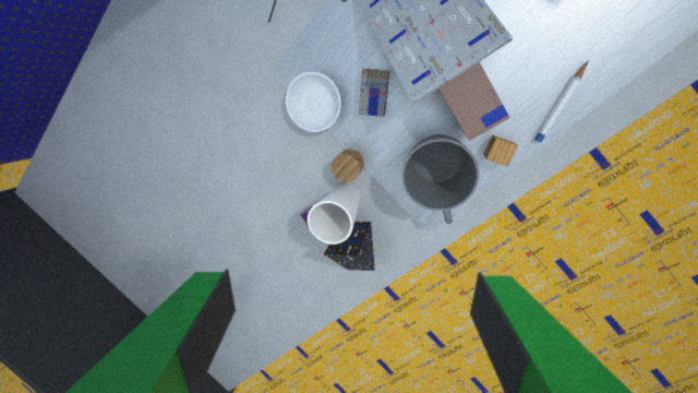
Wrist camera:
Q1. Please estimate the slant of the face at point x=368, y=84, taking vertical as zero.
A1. approx. 90 deg

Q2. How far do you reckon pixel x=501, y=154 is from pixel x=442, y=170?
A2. approx. 9 cm

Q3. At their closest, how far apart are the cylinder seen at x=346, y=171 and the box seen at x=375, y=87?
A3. approx. 6 cm

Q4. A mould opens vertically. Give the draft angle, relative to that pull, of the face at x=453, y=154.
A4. approx. 89 deg

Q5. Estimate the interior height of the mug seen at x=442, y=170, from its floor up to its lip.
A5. approx. 9 cm

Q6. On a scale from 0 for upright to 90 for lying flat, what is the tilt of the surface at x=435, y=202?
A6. approx. 4 deg

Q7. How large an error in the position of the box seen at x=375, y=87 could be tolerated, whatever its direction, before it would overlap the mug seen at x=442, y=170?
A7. approx. 6 cm

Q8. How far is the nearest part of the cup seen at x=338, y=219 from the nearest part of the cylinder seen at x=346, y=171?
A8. approx. 1 cm

